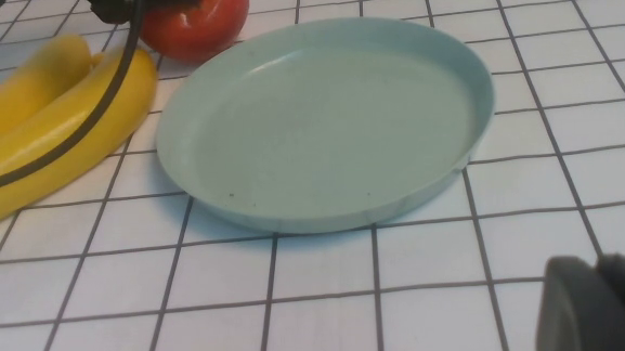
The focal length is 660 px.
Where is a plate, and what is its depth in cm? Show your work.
Pixel: (321, 127)
Endpoints: (159, 155), (493, 96)
Apparent span = √((493 − 159)² + (155 − 96)²) = 339 px
Actual span ≈ 19.1 cm
Distance = focal length × actual span / apparent span = 660 × 19.1 / 339 = 37.2 cm
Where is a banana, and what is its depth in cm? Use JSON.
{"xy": [39, 133], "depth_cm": 36.5}
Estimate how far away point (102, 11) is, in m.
0.358
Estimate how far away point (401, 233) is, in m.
0.328
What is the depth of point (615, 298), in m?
0.098
